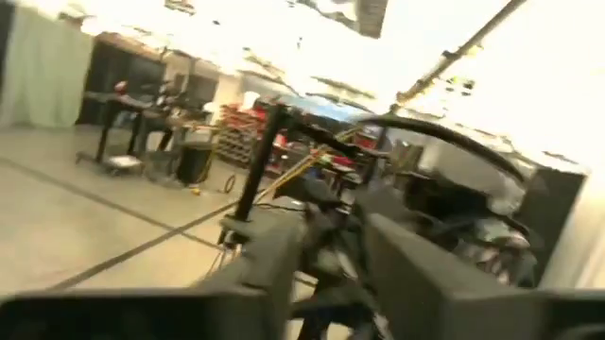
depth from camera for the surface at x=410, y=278 7 centimeters
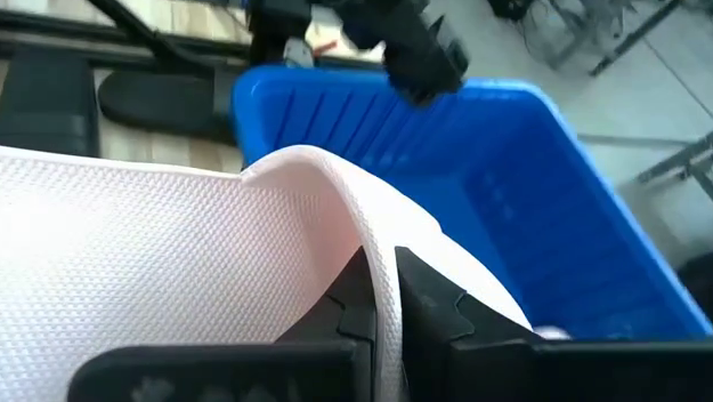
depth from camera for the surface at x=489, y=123 56 centimeters
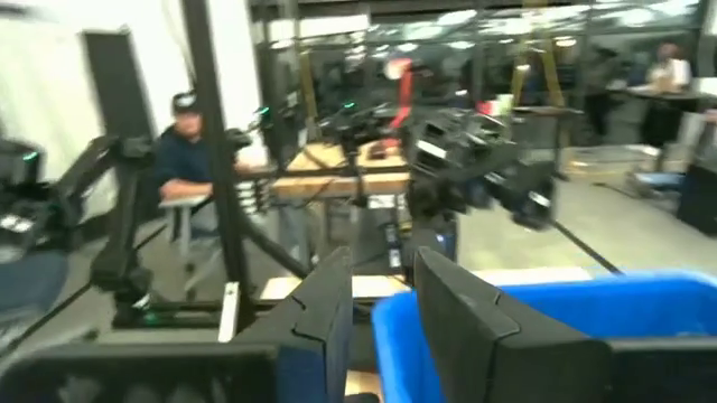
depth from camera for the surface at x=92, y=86 294 centimeters
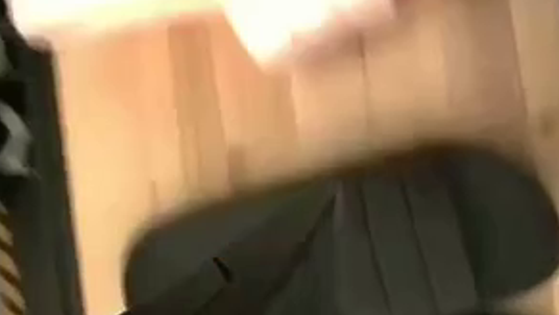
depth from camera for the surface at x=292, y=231 8 centimeters
